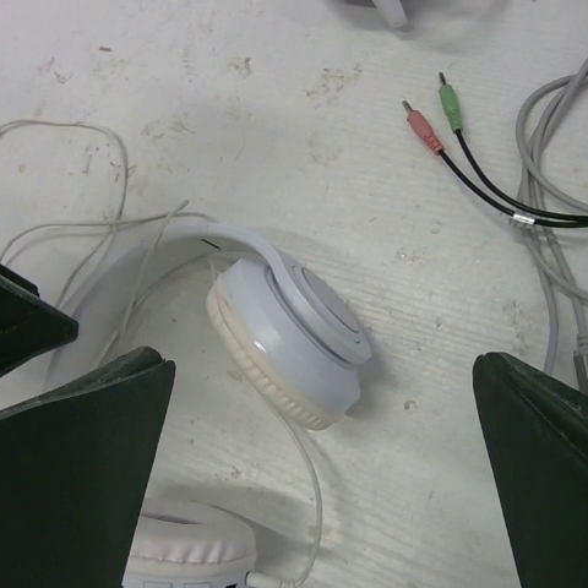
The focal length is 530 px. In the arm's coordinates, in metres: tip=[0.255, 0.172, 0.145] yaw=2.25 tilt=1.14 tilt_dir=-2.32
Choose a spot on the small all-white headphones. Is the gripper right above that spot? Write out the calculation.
Small all-white headphones: pixel (293, 337)
Going straight down, the gripper lands at: (404, 391)
Gap right in the picture: about -0.037 m
Gap up in the picture: about 0.020 m
Picture right, in the arm's axes = (cos(yaw), sin(yaw)) = (cos(2.25), sin(2.25)) = (-0.628, 0.778)
Picture up, in the arm's axes = (-sin(yaw), cos(yaw)) = (-0.778, -0.628)
Move = gap right * picture right + gap up * picture up = -0.037 * (-0.628, 0.778) + 0.020 * (-0.778, -0.628) = (0.008, -0.041) m
New position = tip + move = (0.255, 0.172) + (0.008, -0.041) = (0.263, 0.131) m
Length of the move = sqrt(0.008^2 + (-0.041)^2) = 0.042 m
Lined up (within 0.02 m)? 0.042 >= 0.02, so no
